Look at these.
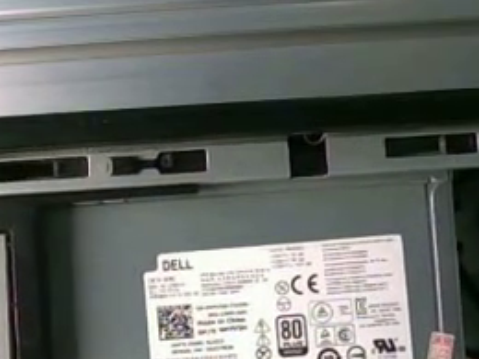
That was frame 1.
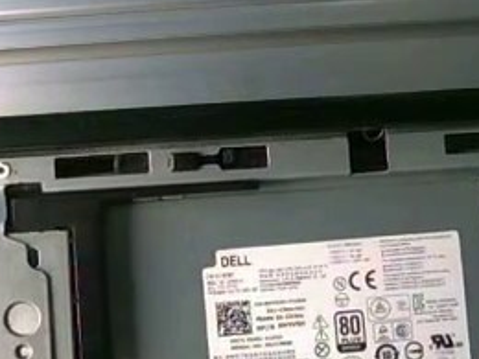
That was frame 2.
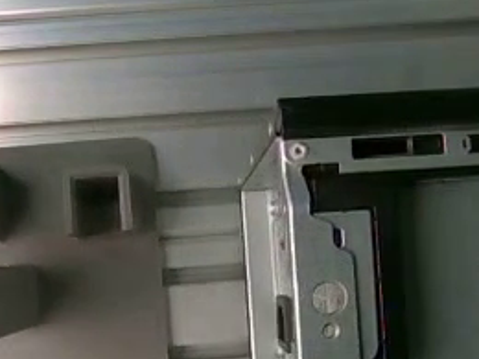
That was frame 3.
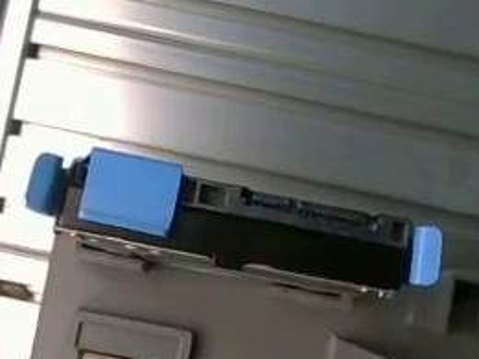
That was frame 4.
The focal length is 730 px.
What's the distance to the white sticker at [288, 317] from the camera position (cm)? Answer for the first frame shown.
21.4 cm.
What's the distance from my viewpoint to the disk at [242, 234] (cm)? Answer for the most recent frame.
20.8 cm.
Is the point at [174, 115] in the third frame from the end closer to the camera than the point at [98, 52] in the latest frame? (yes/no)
Yes.
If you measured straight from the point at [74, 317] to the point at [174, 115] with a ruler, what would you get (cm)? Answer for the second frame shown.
6.3 cm.
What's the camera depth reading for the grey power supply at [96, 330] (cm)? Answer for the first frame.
21.0 cm.
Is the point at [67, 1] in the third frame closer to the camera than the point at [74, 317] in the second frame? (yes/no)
No.
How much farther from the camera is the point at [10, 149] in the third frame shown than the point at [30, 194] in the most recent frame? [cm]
17.1 cm.
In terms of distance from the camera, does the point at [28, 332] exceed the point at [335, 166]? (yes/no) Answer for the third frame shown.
Yes.
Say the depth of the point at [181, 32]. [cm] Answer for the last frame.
37.3 cm.
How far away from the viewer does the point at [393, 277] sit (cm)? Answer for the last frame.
20.8 cm.
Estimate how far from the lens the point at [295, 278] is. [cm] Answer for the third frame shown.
20.1 cm.
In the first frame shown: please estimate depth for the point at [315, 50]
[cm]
38.8 cm.
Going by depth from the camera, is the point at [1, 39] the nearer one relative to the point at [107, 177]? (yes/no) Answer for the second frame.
No.
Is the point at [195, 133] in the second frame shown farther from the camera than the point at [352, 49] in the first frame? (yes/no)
No.
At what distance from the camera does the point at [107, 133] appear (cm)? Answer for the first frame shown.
20.6 cm.
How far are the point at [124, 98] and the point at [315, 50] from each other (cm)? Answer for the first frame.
10.3 cm.
